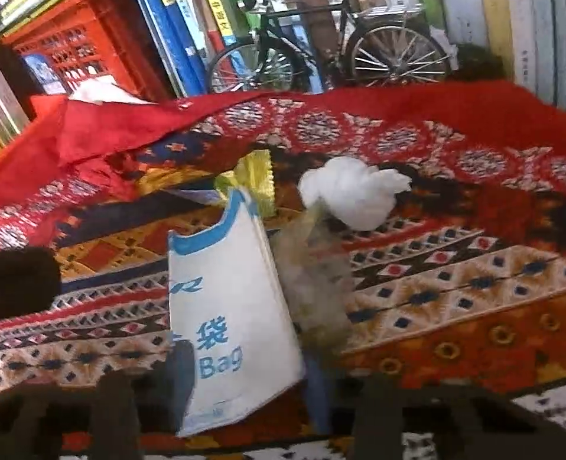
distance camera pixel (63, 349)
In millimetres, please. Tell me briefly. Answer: Around 210 mm.
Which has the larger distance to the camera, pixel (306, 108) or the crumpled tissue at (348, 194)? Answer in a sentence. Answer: It's pixel (306, 108).
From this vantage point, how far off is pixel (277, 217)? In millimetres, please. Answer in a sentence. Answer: The camera is 235 mm from pixel (277, 217).
